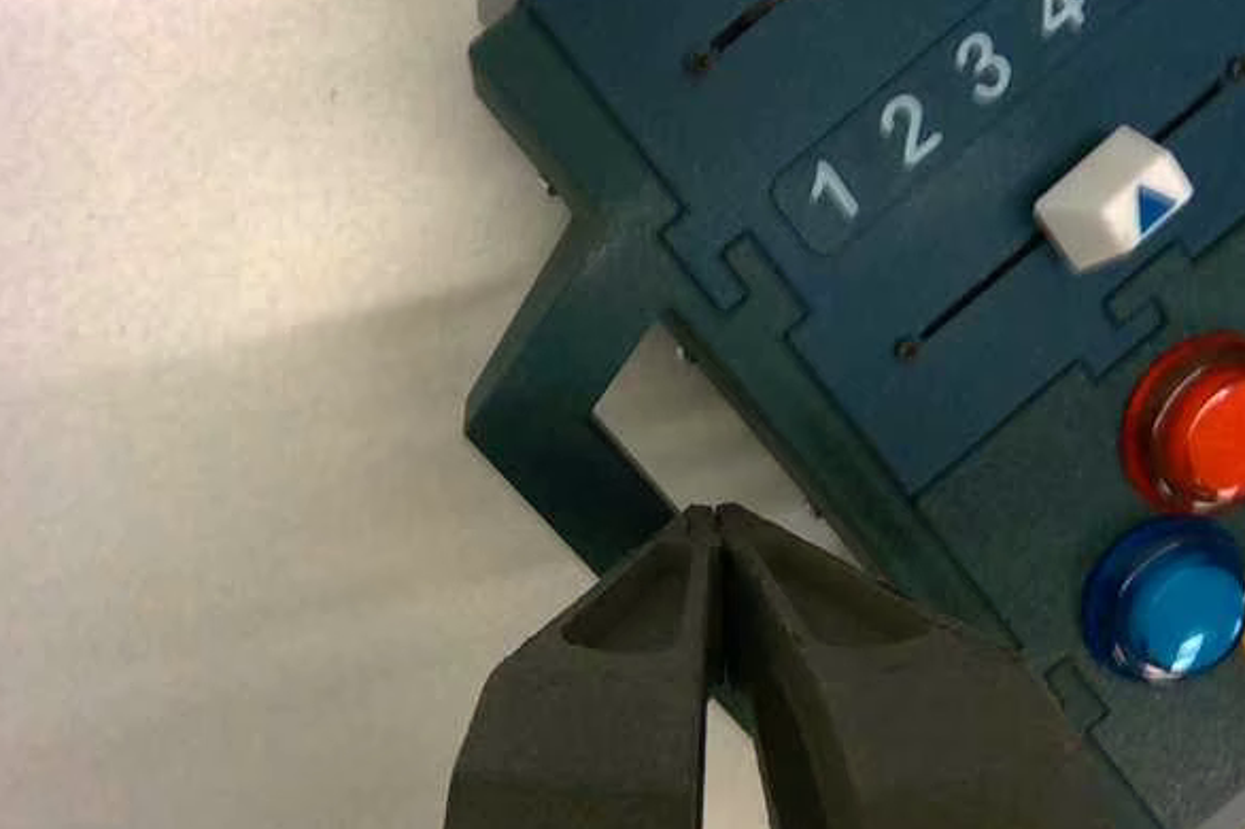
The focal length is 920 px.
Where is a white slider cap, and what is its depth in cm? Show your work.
Pixel: (1110, 200)
Edge pixels: (1077, 162), (1144, 236)
Apparent size = sqrt((1144 - 1077)**2 + (236 - 162)**2) = 100 px
Real size ~ 1.5 cm
Depth = focal length * real size / apparent size = 920 * 1.5 / 100 = 13.8 cm
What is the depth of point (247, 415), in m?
0.22
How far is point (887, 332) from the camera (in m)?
0.14
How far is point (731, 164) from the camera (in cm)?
13.5
